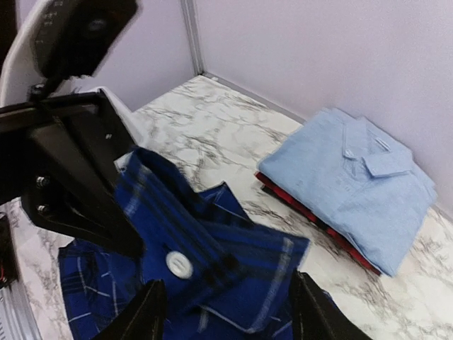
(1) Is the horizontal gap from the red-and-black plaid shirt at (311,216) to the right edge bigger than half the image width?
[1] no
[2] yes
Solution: [1]
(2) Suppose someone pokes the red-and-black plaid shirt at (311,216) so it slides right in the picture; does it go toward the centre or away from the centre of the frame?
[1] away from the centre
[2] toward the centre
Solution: [1]
